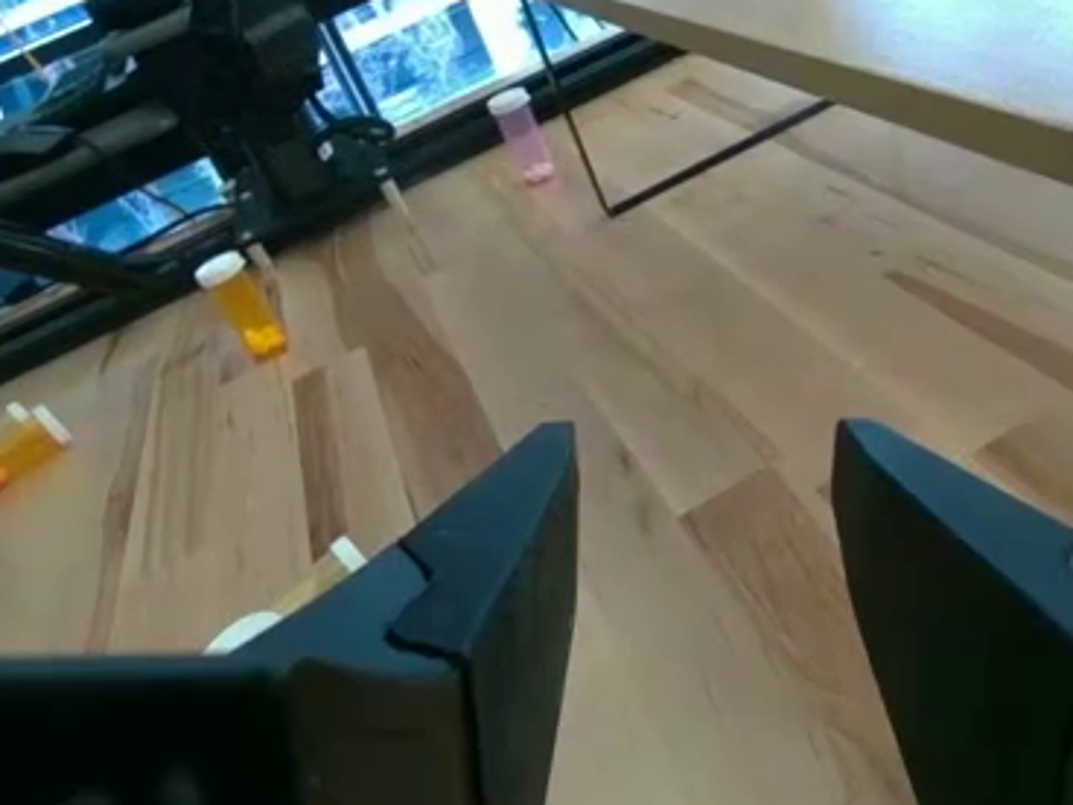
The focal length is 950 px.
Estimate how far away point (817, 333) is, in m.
0.39
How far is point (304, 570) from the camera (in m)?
0.37
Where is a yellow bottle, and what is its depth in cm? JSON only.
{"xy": [225, 278], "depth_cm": 54.2}
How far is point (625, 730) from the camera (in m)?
0.27
